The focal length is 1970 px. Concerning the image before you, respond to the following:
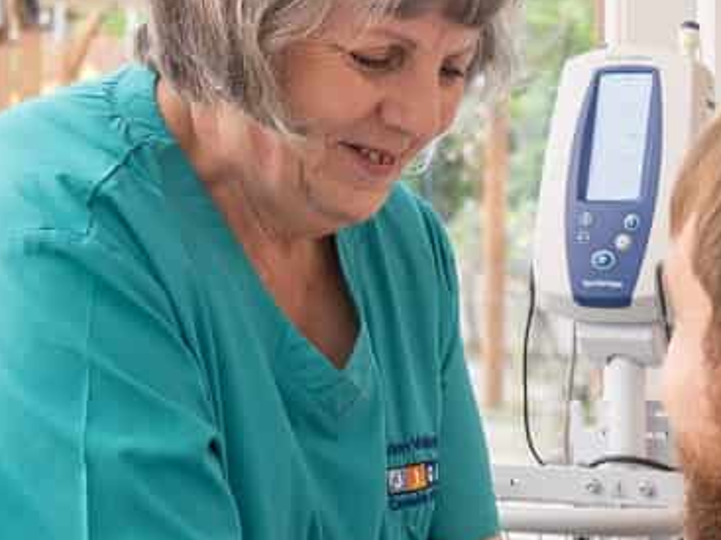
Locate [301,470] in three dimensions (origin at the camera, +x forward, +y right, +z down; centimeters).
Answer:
(132, -4, 13)

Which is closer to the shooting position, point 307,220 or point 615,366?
point 307,220

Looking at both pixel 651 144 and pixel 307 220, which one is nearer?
pixel 307 220

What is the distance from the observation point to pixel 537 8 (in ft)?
8.90

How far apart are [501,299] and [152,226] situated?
1.50 meters

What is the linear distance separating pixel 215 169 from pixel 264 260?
74 millimetres

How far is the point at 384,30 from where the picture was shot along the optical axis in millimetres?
1326

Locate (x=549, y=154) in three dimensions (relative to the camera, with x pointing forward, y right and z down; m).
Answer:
(1.99, 0.19, -0.12)

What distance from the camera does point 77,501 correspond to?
3.76 ft

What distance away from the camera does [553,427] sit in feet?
8.84

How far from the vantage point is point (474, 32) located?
139 centimetres

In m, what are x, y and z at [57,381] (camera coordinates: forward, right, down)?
(1.17, -0.17, 0.07)

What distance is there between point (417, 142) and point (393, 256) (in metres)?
0.14

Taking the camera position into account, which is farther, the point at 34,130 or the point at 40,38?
the point at 40,38

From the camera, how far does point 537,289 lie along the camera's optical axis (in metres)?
1.97

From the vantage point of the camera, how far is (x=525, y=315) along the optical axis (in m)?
2.72

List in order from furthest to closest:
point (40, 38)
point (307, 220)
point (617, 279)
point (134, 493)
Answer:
1. point (40, 38)
2. point (617, 279)
3. point (307, 220)
4. point (134, 493)

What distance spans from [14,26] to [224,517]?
1.68m

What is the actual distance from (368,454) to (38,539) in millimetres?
298

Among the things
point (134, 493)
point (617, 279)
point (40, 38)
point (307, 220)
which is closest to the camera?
point (134, 493)

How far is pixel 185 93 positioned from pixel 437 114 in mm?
176

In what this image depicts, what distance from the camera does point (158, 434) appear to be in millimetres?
1169

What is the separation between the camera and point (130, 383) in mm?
1181
